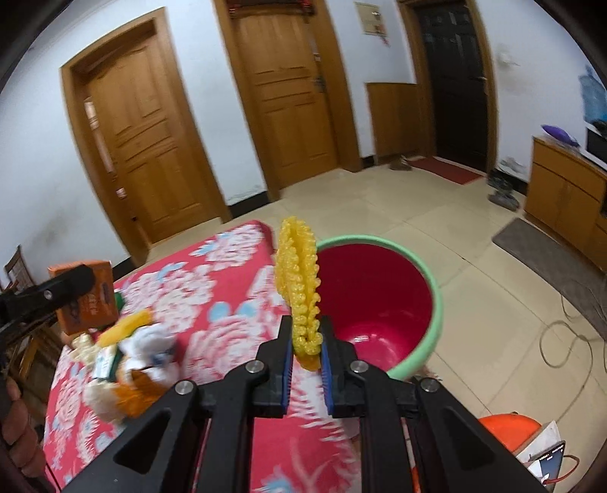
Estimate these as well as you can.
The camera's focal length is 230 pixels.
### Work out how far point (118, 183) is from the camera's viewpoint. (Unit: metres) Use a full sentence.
In camera coordinates, point (118, 183) has a depth of 1.53 metres.

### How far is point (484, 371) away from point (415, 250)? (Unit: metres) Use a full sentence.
The 3D distance between point (484, 371) and point (415, 250) comes to 0.71 metres.

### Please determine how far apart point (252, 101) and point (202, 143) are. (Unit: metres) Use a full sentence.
A straight line from point (252, 101) to point (202, 143) would be 0.51 metres long.

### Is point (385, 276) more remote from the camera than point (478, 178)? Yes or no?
no

